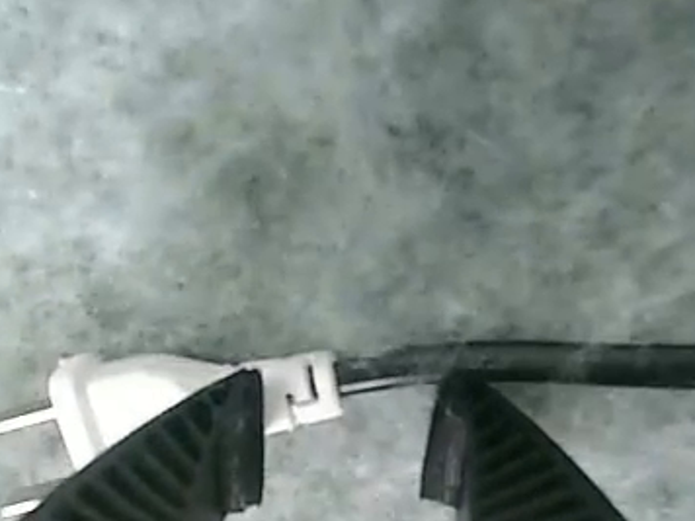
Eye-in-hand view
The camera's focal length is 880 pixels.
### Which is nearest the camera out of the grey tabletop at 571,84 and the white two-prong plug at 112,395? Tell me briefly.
The grey tabletop, I think.

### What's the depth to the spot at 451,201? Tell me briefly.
11.4 centimetres from the camera.

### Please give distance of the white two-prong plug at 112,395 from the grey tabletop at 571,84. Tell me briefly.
Best guess: 7.7 centimetres.

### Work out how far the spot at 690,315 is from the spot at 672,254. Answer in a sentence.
I get 0.8 centimetres.

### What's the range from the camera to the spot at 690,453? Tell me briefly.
Roughly 11.9 centimetres.

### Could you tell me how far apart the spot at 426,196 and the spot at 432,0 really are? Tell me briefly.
2.4 centimetres or so.

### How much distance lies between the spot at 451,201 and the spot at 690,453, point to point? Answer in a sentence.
It's about 4.7 centimetres.

